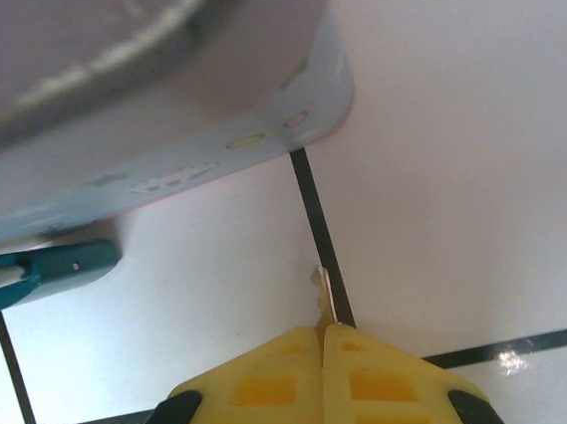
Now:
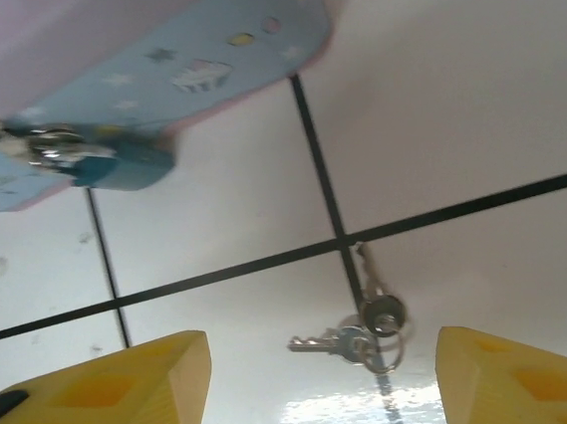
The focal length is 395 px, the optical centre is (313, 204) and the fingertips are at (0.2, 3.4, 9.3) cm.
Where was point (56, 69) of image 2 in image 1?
out of view
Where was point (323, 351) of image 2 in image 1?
out of view
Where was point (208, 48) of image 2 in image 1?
[188, 157]
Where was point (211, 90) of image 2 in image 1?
[181, 183]
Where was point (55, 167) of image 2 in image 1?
out of view
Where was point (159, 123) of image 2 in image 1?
[96, 217]
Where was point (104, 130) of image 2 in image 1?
[9, 242]
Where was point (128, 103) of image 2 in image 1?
[46, 219]
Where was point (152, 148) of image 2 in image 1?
[85, 244]
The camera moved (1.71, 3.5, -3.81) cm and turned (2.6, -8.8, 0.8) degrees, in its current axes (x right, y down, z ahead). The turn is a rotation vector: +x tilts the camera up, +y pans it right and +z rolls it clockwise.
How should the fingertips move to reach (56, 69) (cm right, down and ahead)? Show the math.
In image 1: out of view, so can't triangulate
Depth by eye ~ 8.2 cm
Right of the camera = (x - centre x) * depth / focal length = (56 - 313) * 8.2 / 395 = -5.3 cm
Down from the camera = (y - centre y) * depth / focal length = (69 - 204) * 8.2 / 395 = -2.8 cm
From the fingertips = (right, down, depth) - fingertips = (-5.3, -2.8, 8.2) - (0.2, 3.4, 9.3) = (-5.5, -6.2, -1.1) cm
Between the fingers? no
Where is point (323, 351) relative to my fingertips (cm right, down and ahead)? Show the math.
In image 1: out of view, so can't triangulate
Depth by eye ~ 13.2 cm
Right of the camera = (x - centre x) * depth / focal length = (323 - 313) * 13.2 / 395 = 0.3 cm
Down from the camera = (y - centre y) * depth / focal length = (351 - 204) * 13.2 / 395 = 4.9 cm
From the fingertips = (right, down, depth) - fingertips = (0.3, 4.9, 13.2) - (0.2, 3.4, 9.3) = (0.1, 1.5, 3.9) cm
Between the fingers? no
